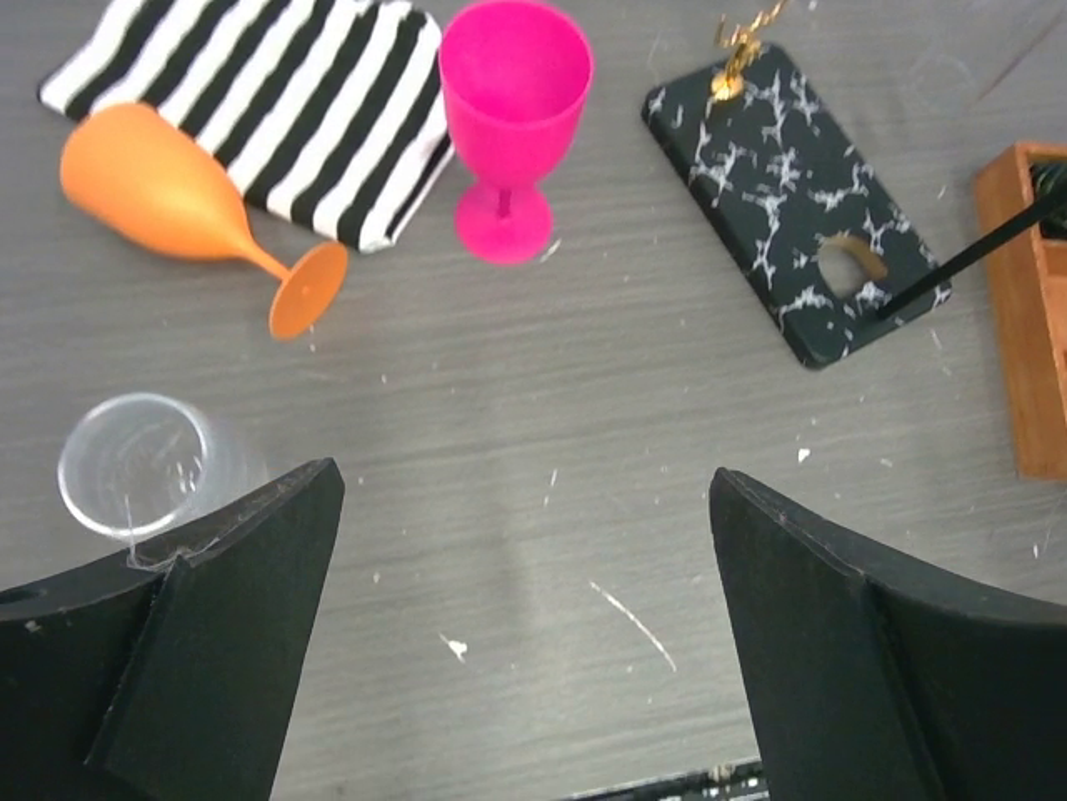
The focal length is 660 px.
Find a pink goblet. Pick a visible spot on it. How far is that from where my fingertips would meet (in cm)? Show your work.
Where the fingertips would meet: at (523, 477), depth: about 14.9 cm
Pink goblet: at (517, 57), depth: about 38.0 cm
Forward = object depth - fingertip depth = 38.0 - 14.9 = 23.1 cm
Right of the fingertips: about -0.7 cm
Down from the fingertips: about -21.9 cm
Total distance = sqrt(forward^2 + right^2 + down^2) = sqrt(23.1^2 + (-0.7)^2 + (-21.9)^2) = 31.8 cm
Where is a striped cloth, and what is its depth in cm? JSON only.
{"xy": [312, 95], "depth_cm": 50.7}
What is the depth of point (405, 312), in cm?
47.6
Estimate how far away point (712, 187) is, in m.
0.506
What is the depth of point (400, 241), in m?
0.491
